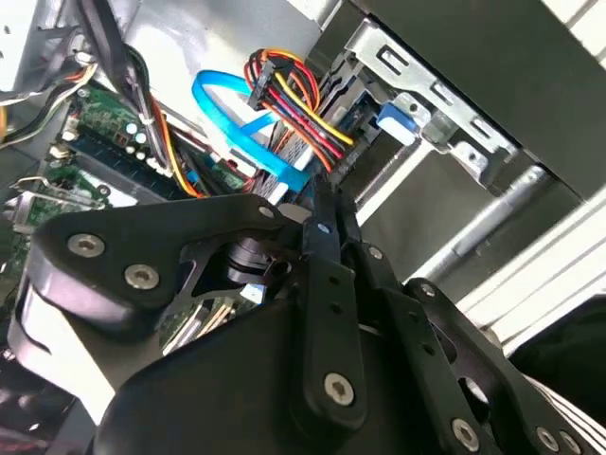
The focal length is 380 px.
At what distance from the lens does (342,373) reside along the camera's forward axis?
0.217 feet

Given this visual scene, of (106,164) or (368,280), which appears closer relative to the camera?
(368,280)

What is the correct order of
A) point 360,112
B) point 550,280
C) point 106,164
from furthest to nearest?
point 550,280 > point 106,164 > point 360,112

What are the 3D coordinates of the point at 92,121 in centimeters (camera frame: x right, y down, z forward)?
(-16.9, -8.4, 30.1)

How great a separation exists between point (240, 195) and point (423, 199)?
174 millimetres

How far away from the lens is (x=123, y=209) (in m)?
0.08

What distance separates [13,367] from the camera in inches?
12.40

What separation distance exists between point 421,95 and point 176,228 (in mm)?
105

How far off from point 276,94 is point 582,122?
12.0cm

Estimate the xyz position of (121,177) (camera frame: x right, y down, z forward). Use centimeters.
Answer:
(-14.4, -3.8, 29.9)

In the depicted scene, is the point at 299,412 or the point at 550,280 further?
the point at 550,280

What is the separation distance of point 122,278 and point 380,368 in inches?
2.19

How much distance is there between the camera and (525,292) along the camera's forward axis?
41.4 centimetres

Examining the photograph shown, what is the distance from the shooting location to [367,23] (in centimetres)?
12.8

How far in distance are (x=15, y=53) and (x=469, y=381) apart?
19.1 cm

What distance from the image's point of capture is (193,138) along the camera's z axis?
0.897 ft

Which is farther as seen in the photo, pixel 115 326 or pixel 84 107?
pixel 84 107

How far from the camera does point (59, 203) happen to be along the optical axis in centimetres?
33.9

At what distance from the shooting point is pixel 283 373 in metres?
0.07

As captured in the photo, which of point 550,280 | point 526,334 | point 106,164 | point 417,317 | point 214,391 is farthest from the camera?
point 526,334

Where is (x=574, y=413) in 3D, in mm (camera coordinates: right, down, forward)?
(415, 285, 564)

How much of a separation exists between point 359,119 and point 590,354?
0.75 meters

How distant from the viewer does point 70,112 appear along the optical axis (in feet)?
0.95
